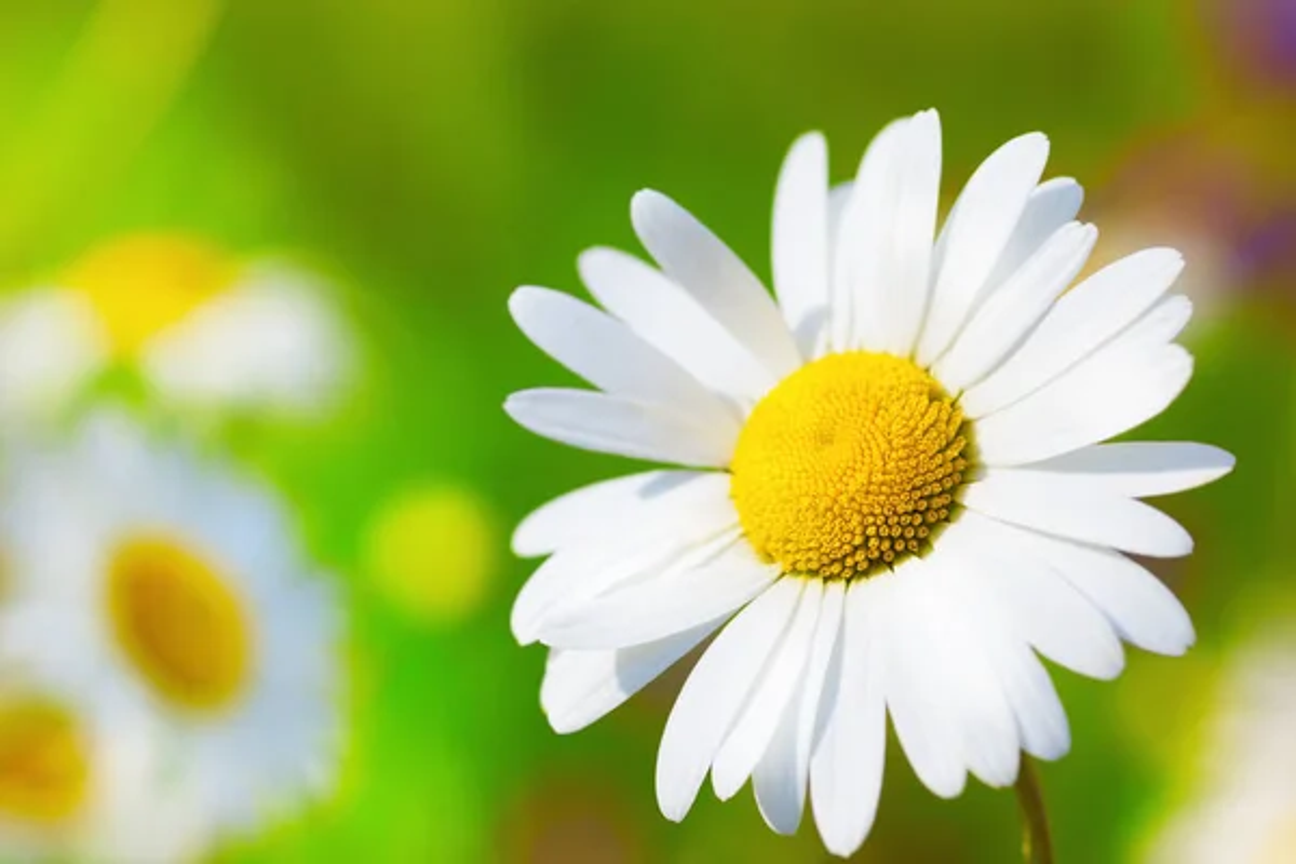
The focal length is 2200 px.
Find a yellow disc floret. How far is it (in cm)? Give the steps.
Location: (849, 465)
Opposite edges: (748, 538), (945, 394)
Size in the image = sqrt((945 - 748)^2 + (538 - 394)^2) = 244 px
Physical size ≈ 1.5 cm
Depth = focal length * physical size / size in the image = 2200 * 1.5 / 244 = 13.5 cm
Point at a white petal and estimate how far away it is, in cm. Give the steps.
Location: (852, 722)
Opposite edges: (839, 854), (869, 579)
Size in the image = sqrt((869 - 839)^2 + (854 - 579)^2) = 277 px
Physical size ≈ 1.5 cm
Depth = focal length * physical size / size in the image = 2200 * 1.5 / 277 = 11.9 cm
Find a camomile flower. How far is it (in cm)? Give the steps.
Location: (856, 482)
Opposite edges: (558, 729), (1167, 249)
Size in the image = sqrt((1167 - 558)^2 + (729 - 249)^2) = 775 px
Physical size ≈ 4.6 cm
Depth = focal length * physical size / size in the image = 2200 * 4.6 / 775 = 13.1 cm
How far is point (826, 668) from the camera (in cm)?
12.4
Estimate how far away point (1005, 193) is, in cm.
12.8
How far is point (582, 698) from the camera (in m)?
0.133
